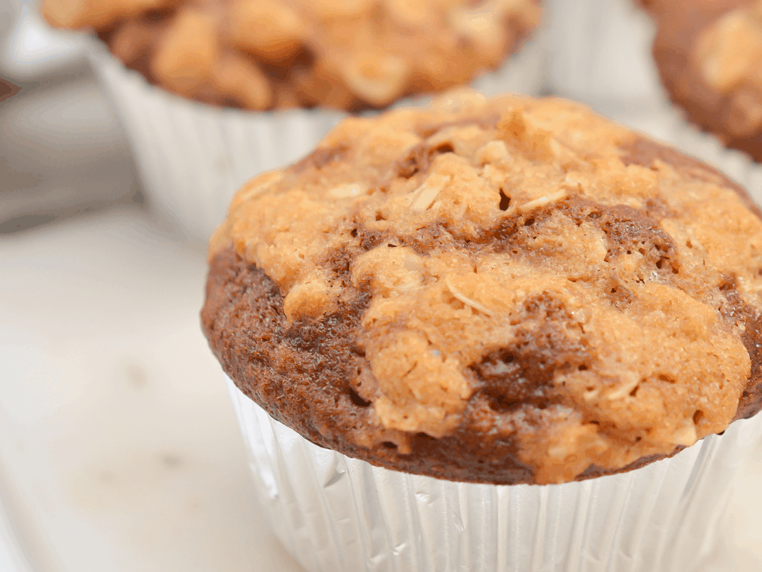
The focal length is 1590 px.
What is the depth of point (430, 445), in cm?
18.1
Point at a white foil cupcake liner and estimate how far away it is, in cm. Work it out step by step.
Pixel: (496, 536)
Edge pixels: (267, 520), (715, 540)
Apparent size = √((715 - 267)² + (540 - 520)²) = 448 px
Physical size ≈ 5.6 cm
Depth = focal length · physical size / apparent size = 1590 · 5.6 / 448 = 19.9 cm
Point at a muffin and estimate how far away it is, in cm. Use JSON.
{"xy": [501, 363], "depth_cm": 18.3}
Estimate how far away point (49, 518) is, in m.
0.223
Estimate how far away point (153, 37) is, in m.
0.258
